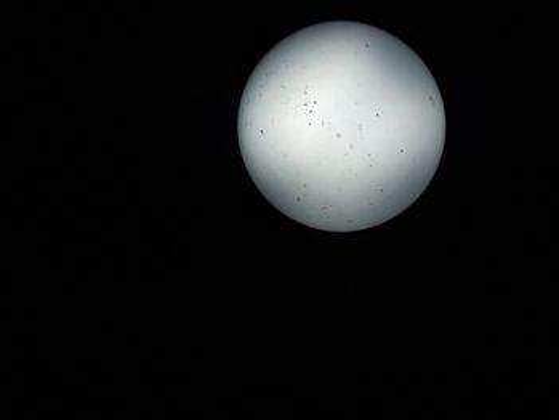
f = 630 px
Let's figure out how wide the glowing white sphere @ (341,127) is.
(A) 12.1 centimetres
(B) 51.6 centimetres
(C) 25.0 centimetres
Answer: C
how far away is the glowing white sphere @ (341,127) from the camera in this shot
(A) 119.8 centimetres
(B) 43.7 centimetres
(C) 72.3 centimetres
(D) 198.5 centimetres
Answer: C
